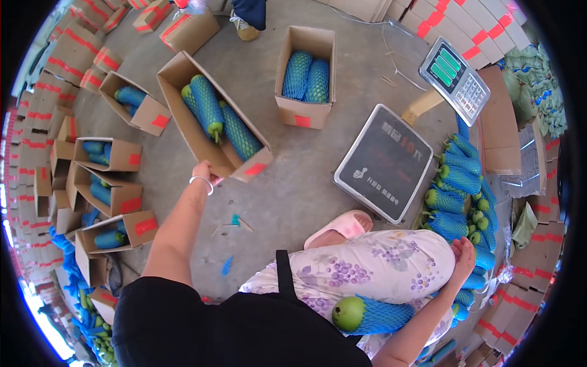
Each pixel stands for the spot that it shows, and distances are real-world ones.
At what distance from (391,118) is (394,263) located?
0.492 meters

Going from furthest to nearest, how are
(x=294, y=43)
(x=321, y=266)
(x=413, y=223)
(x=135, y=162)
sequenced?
1. (x=135, y=162)
2. (x=413, y=223)
3. (x=294, y=43)
4. (x=321, y=266)

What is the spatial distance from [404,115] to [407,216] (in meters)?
0.394

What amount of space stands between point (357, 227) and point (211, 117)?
0.607 m

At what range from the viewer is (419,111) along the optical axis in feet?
1.795

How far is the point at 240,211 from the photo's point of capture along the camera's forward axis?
2.178 ft

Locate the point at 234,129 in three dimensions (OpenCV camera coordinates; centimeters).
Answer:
(-17.1, -16.0, 59.4)

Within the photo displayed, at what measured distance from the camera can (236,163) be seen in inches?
25.95

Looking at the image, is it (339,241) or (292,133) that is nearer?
(339,241)

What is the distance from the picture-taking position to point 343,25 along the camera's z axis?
645mm

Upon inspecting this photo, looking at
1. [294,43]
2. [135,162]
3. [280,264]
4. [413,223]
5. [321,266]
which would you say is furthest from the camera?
[135,162]

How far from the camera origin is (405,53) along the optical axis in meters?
0.659

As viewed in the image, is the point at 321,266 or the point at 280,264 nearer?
the point at 321,266

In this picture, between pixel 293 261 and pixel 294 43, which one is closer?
pixel 293 261

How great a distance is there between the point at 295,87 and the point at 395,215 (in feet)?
1.703

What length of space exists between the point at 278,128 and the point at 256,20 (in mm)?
498

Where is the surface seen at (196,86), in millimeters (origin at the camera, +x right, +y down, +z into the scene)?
(-325, -333, 570)

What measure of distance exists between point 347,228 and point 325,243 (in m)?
0.090

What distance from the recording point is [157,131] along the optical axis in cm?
66.3

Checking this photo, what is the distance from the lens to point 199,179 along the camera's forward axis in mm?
434

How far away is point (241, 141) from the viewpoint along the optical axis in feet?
1.943

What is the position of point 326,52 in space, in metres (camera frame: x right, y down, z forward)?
(0.126, -0.391, 0.483)

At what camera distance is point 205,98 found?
56.5 cm
